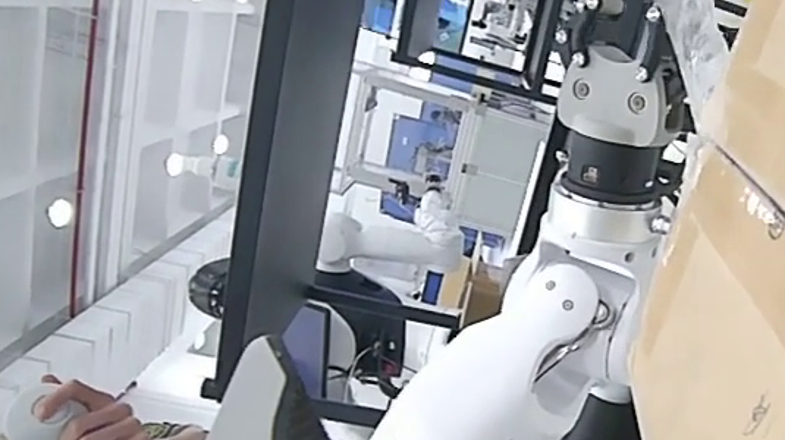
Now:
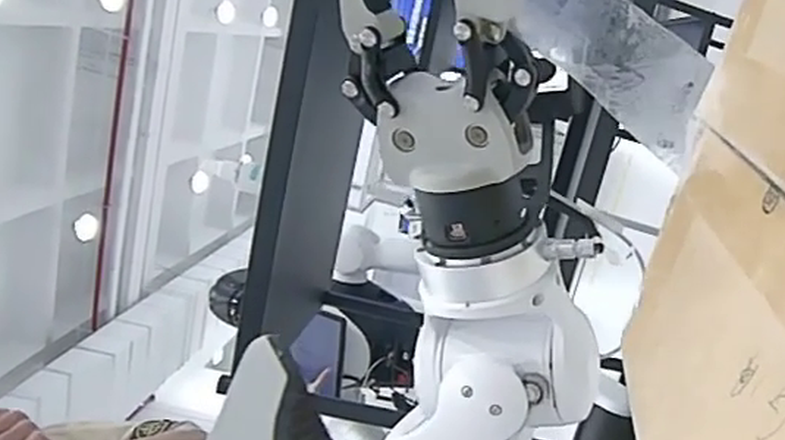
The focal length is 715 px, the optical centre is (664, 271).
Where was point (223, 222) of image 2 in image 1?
[200, 204]
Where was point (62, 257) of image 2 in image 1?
[37, 243]
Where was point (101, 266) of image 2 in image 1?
[77, 251]
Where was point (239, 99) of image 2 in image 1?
[213, 78]
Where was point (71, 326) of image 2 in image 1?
[48, 313]
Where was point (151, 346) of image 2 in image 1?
[131, 332]
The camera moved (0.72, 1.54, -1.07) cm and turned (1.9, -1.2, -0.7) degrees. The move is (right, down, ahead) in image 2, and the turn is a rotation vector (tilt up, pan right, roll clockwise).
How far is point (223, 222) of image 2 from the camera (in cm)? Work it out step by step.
Same point in image 1: (200, 204)
Lens distortion: small
Corrected for the turn = (200, 204) rotated by (-1.9, 1.2, 0.7) degrees = (223, 223)
Shift in y = 223 - 222 = 1 px, too small to triangulate
Depth by eye ~ 563.4 cm
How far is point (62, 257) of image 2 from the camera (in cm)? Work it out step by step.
Same point in image 1: (37, 243)
Lens distortion: too large to triangulate
Depth by eye ~ 477.5 cm
